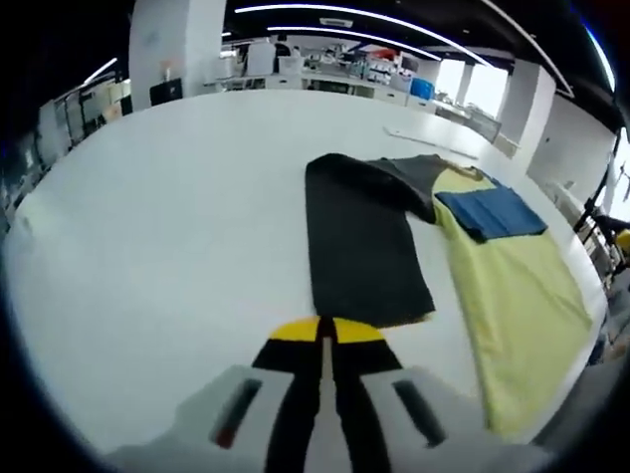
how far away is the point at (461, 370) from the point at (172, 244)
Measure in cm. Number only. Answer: 26.1
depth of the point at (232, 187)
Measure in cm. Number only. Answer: 22.7
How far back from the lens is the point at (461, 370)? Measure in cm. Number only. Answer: 10.1
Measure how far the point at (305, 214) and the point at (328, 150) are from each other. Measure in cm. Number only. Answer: 16.3
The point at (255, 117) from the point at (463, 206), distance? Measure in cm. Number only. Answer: 48.5
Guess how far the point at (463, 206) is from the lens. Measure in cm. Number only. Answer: 23.3
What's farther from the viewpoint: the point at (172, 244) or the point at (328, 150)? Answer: point at (328, 150)
